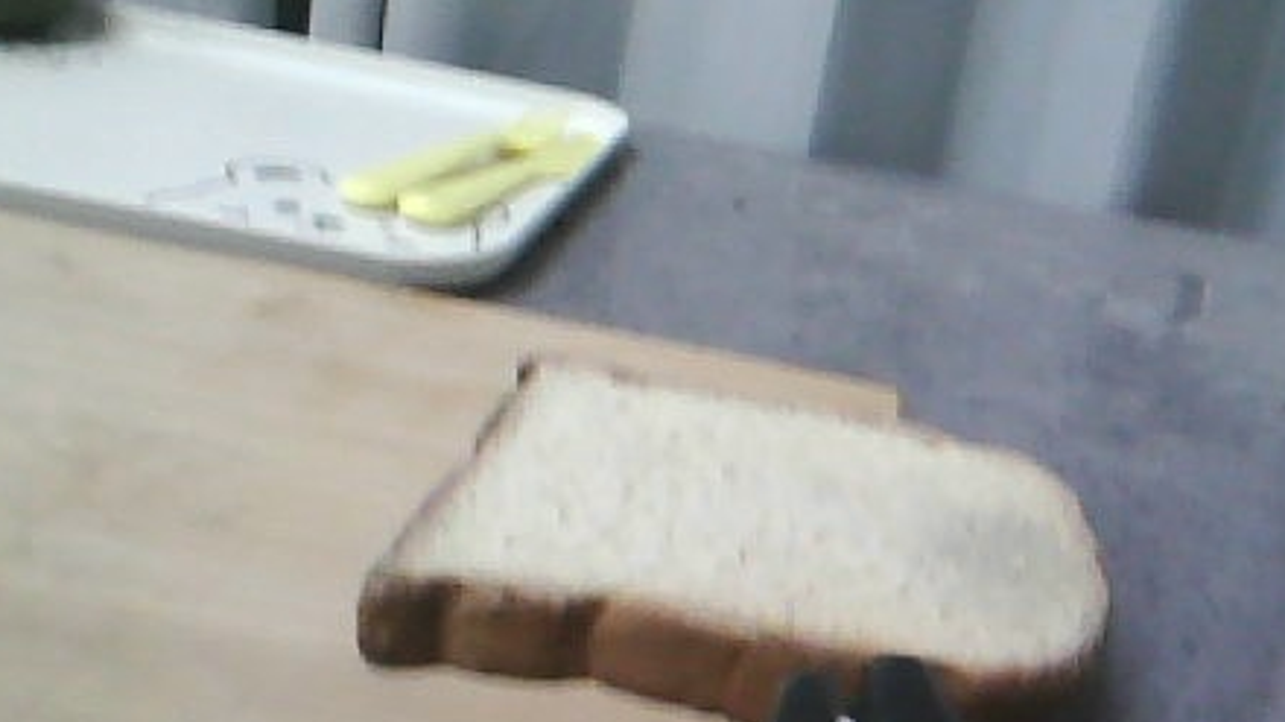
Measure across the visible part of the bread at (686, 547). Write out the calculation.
Actual size ≈ 13.5 cm
Edge pixels: (426, 505), (1106, 615)
Size in the image = √((1106 − 426)² + (615 − 505)²) = 689 px
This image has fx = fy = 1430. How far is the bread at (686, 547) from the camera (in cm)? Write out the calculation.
Depth = focal length × actual size ÷ size in the image = 1430 × 13.5 ÷ 689 = 28.0 cm
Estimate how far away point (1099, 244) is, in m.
0.684
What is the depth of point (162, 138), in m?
0.562
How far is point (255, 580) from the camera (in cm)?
27.4
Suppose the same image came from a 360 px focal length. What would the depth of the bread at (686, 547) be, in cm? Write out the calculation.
Depth = focal length × actual size ÷ size in the image = 360 × 13.5 ÷ 689 = 7.1 cm
